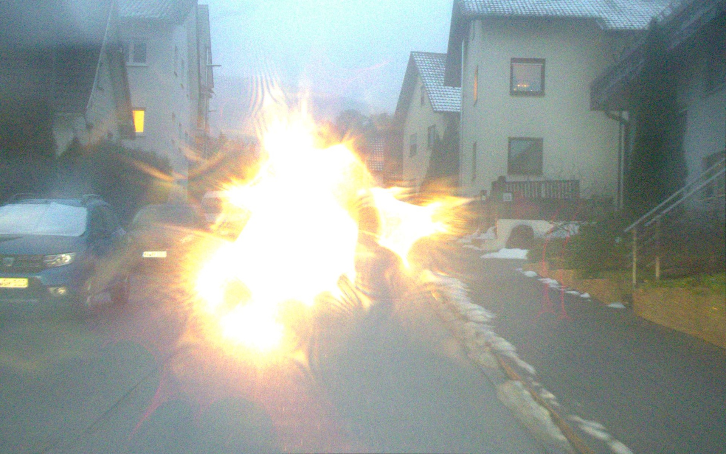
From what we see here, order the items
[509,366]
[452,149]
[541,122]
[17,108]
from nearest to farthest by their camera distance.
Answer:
[509,366] < [17,108] < [541,122] < [452,149]

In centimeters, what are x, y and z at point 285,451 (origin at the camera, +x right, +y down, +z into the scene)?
(-46, 140, 800)

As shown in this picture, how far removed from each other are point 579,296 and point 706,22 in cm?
448

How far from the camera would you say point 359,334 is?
15.1 meters

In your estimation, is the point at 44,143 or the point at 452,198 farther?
the point at 452,198

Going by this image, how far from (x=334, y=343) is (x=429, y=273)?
40.2 ft

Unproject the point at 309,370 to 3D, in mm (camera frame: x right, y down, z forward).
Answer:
(-472, 1362, 11975)

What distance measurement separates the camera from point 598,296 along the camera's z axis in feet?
64.0

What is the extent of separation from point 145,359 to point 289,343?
6.61 ft

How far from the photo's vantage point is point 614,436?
8.16 metres

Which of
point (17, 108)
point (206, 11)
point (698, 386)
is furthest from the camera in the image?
point (206, 11)

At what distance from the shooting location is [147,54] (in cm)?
5452

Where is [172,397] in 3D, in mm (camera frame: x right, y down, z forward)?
(-1439, 1331, 9942)

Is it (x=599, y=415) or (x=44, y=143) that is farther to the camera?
(x=44, y=143)

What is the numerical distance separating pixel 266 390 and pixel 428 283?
44.4ft

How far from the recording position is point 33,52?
141ft

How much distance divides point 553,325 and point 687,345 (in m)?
2.45

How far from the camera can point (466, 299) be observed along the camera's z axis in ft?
62.5

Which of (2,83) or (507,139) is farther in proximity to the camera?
(507,139)

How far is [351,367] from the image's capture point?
40.0 ft

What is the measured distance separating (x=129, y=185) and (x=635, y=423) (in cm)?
3243

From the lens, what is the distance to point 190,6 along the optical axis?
5728cm

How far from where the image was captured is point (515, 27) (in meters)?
45.5
